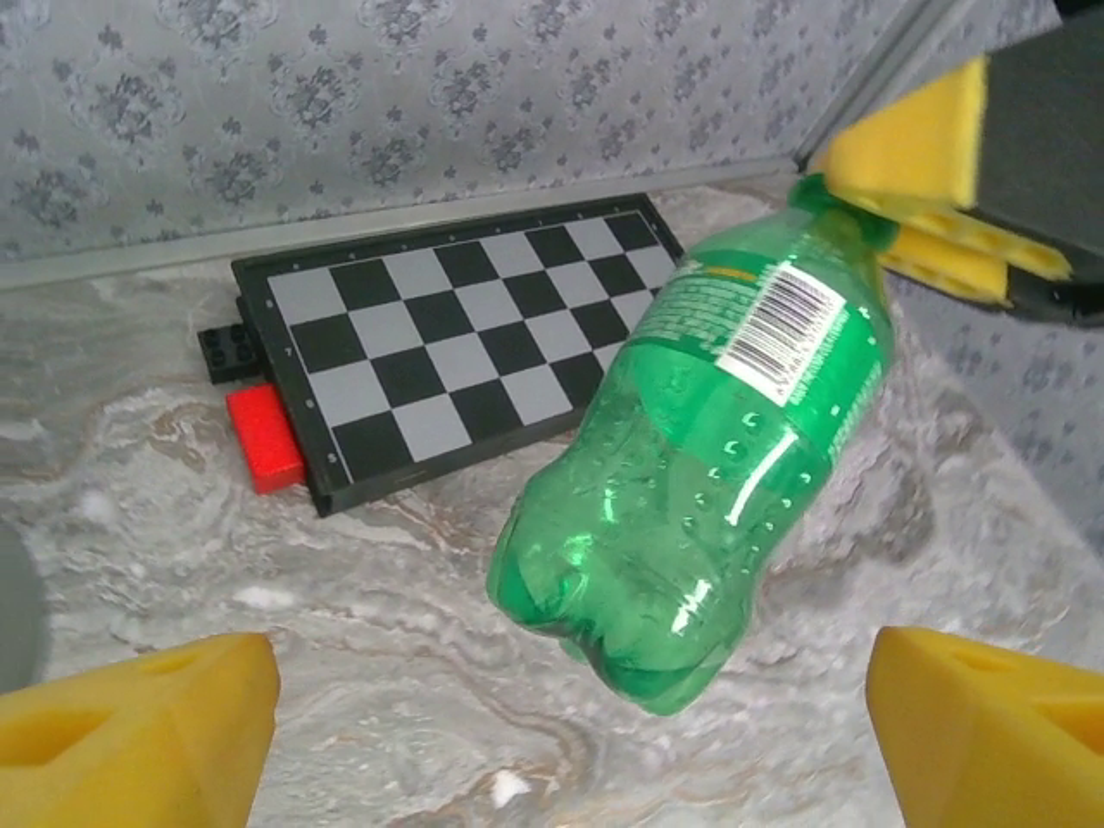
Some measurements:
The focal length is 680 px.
The checkerboard at (449, 354) stays put while the green bottle is moved to it. Is that move closer to the camera or farther from the camera? Return JSON.
Answer: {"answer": "farther"}
In terms of the image's left and right, which way does the checkerboard at (449, 354) go to reach the green bottle? Return JSON.
Answer: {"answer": "right"}
The thin printed label is fixed in place; which horizontal direction should the checkerboard at (449, 354) be shifted to reach it? Return JSON.
Answer: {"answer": "right"}
